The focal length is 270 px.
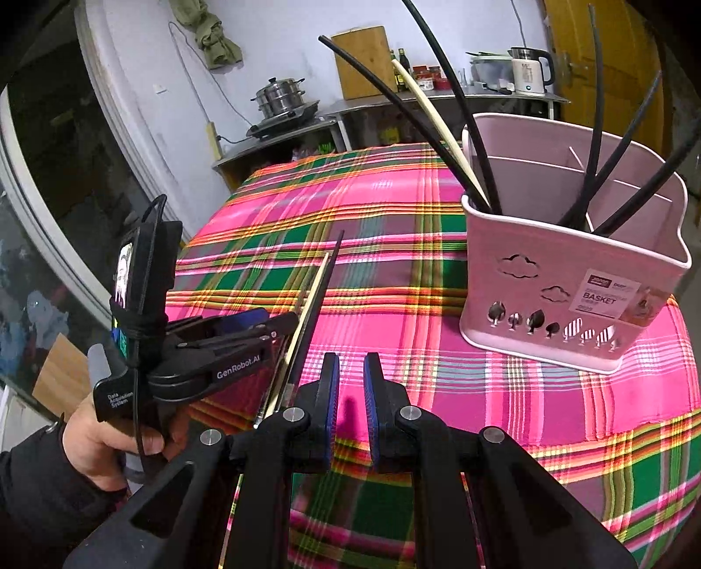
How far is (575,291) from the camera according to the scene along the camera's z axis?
4.19 inches

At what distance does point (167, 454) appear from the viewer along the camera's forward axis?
0.133 meters

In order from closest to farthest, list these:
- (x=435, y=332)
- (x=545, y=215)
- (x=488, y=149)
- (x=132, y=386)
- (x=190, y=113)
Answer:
(x=132, y=386), (x=545, y=215), (x=488, y=149), (x=435, y=332), (x=190, y=113)

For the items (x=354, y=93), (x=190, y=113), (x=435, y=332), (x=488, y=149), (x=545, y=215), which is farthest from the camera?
(x=354, y=93)

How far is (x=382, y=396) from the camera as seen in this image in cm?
9.0

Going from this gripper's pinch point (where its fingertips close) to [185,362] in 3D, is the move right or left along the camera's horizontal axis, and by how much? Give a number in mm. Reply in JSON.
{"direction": "left", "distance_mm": 90}

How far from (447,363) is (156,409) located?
0.648 ft

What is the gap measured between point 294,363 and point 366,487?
115mm

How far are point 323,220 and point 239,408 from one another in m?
0.250

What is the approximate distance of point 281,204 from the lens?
17.20 inches

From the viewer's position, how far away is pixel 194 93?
97.6 centimetres

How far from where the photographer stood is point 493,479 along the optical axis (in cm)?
4.9

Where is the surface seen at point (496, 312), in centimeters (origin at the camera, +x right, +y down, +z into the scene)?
(9.5, 1.2, 15.5)

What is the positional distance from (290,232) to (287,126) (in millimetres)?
1059

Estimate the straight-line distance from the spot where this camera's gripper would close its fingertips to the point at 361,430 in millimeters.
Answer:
65

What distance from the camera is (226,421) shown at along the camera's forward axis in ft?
0.638

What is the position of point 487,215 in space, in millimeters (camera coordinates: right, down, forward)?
(65, -37, 109)

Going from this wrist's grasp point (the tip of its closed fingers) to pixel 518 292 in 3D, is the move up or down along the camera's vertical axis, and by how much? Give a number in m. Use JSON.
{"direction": "up", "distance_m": 0.037}

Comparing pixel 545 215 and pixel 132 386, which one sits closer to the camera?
pixel 132 386

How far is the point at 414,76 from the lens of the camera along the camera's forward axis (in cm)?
106.5

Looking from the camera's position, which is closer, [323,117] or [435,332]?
[435,332]

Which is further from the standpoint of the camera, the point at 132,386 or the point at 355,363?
the point at 355,363

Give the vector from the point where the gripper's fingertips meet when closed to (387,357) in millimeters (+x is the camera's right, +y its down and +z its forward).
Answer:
(28, 11, 67)

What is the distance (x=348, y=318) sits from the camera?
23.3 centimetres

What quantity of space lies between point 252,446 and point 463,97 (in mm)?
175

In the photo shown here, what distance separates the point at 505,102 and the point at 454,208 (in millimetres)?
1307

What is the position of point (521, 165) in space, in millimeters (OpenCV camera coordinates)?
(97, -72, 116)
